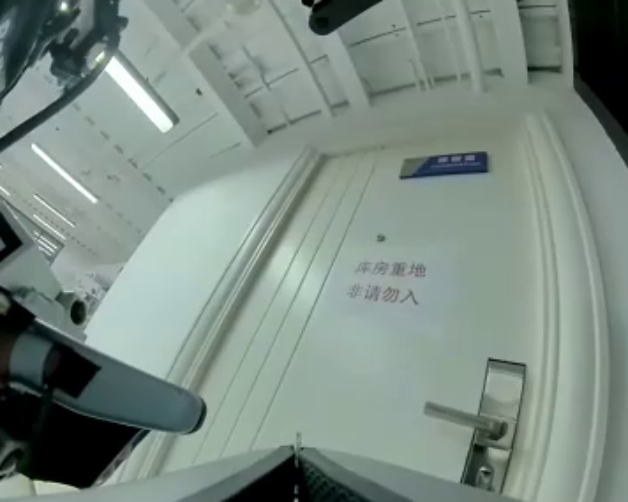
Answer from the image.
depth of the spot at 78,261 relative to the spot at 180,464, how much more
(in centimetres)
I'd say 370.4 cm.
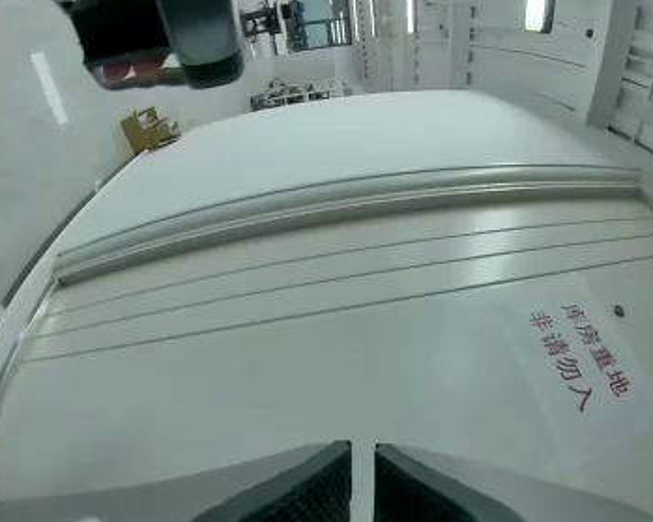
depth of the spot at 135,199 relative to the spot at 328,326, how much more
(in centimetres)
I'd say 52.5 cm.
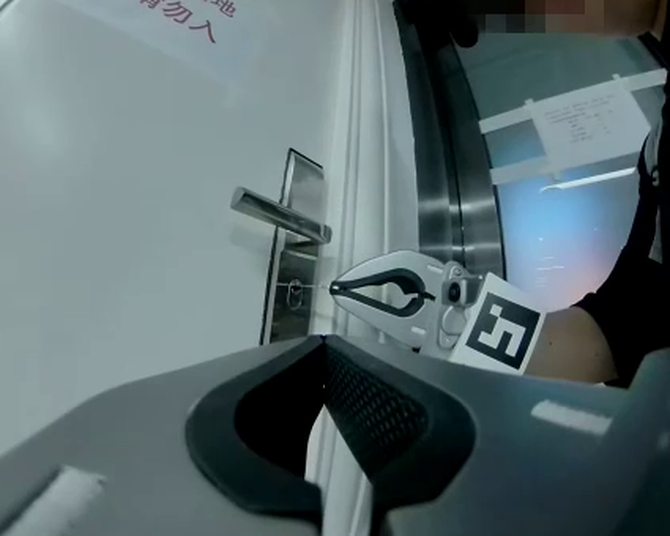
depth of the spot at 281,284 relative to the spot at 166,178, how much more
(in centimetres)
I'd say 9.9 cm.
